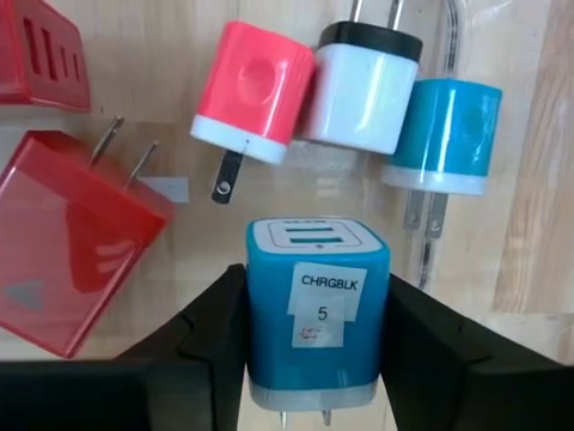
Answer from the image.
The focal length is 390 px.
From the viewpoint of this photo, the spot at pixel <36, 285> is eleven centimetres away.
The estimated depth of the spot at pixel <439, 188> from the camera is twelve centimetres.
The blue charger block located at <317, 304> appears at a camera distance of eight centimetres.
